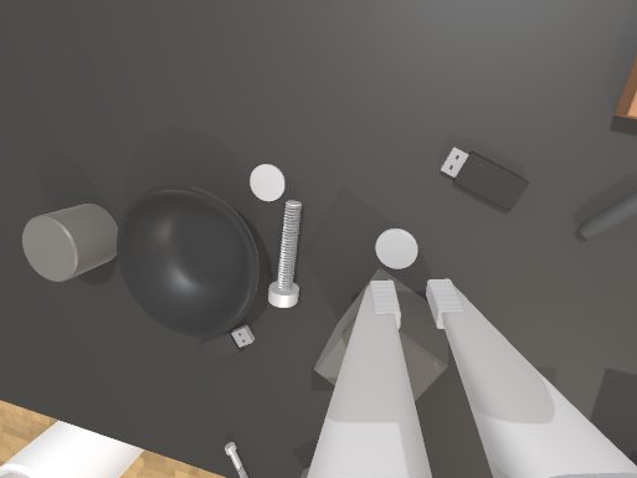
Determine the displacement, expressed in the gripper frame, that brings the fingertips to the plug seen at <484, 178>.
right: 0.054 meters, up: 0.004 meters and forward: 0.085 meters
How close are the fingertips to the cylinder seen at <70, 241>, distance-wise?
0.233 meters
If the jaws kept going straight ahead, would they pass within 0.03 meters of the coin seen at <267, 183>? Return a boolean.
false
Is the bolt seen at <284, 284> on the left or right of the gripper as seen in the photo?
left
